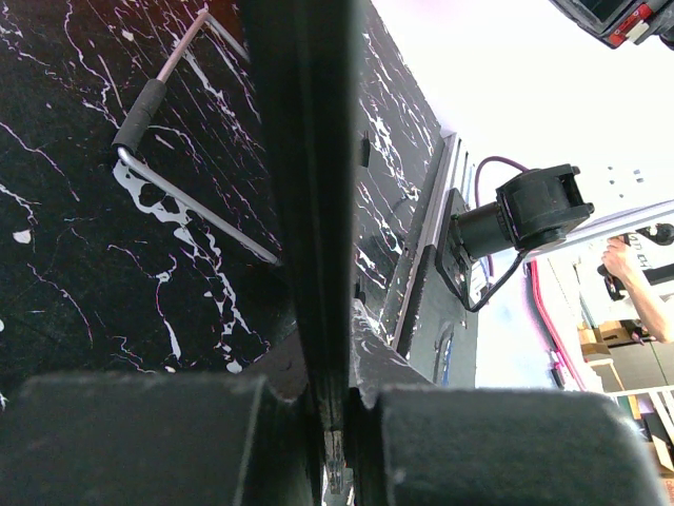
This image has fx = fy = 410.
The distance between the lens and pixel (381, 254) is 38.3 cm.
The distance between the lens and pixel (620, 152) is 72.7 cm.
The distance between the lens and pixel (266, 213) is 27.2 cm.
